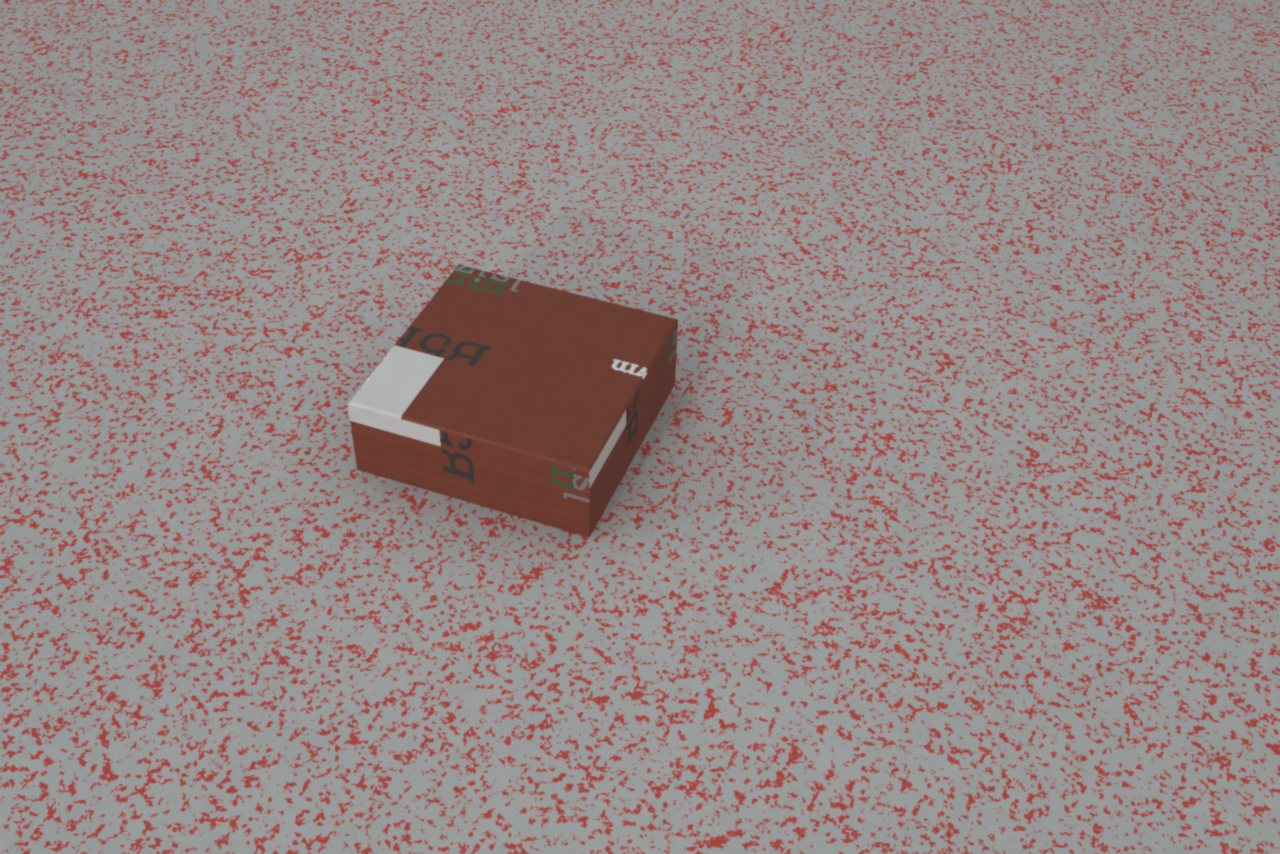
estimated width of the box - 0.08 metres.
the box distance from viewpoint - 0.46 metres.
